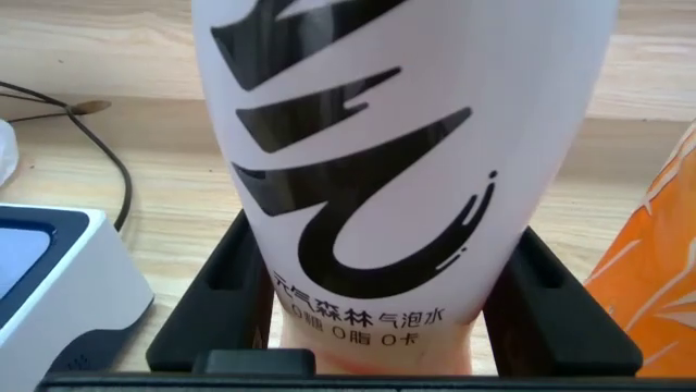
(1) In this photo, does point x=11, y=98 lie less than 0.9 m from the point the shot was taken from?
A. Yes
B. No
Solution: A
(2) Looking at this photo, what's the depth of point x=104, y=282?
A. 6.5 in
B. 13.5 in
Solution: A
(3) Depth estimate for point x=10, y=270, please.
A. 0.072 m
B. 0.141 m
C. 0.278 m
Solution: B
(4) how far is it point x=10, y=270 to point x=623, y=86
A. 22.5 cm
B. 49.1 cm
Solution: B
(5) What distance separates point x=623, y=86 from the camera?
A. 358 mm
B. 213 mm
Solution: A
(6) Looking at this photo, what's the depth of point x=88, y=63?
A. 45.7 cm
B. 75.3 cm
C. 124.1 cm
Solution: A
